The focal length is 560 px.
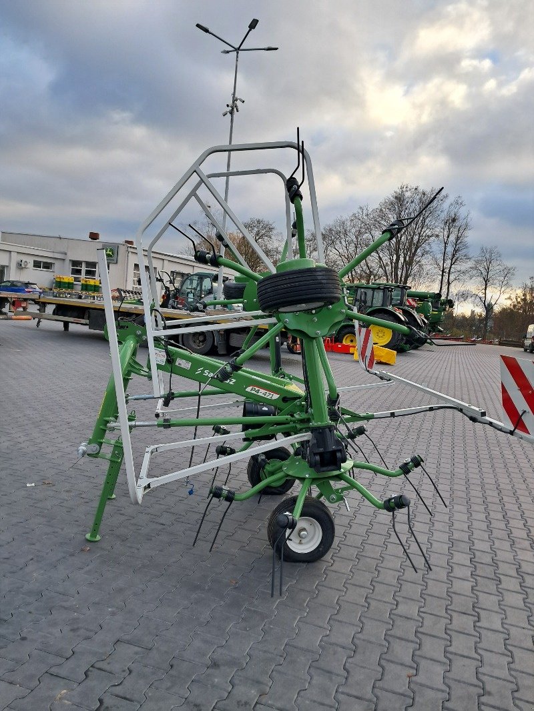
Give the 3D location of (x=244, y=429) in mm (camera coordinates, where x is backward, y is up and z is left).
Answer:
(-4977, -662, 199)

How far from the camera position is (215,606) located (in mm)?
3088

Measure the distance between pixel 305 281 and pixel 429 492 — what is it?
291 centimetres

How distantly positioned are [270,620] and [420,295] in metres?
26.4

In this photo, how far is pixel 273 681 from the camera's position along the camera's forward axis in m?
2.51

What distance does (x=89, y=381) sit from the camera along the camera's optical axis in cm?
1008

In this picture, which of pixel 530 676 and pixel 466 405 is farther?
pixel 466 405

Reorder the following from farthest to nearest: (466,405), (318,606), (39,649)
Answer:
(466,405) → (318,606) → (39,649)

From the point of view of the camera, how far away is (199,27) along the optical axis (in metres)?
15.0

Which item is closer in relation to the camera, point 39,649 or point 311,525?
point 39,649

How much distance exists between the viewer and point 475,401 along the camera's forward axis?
10773 millimetres

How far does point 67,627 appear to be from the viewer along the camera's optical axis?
2.79 meters

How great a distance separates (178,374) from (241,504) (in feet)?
3.98

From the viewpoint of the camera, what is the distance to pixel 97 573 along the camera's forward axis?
335cm

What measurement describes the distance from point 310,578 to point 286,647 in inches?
29.5

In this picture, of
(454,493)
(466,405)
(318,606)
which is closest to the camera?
(318,606)

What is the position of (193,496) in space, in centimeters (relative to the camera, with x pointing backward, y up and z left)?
(-476, -120, 62)

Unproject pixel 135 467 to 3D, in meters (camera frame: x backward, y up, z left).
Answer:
(-5.48, -1.10, 1.29)

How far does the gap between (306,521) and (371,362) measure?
6.72ft

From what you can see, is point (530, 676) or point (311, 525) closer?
point (530, 676)

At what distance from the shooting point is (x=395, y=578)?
141 inches

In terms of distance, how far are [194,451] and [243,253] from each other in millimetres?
17532

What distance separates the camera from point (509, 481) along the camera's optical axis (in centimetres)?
586
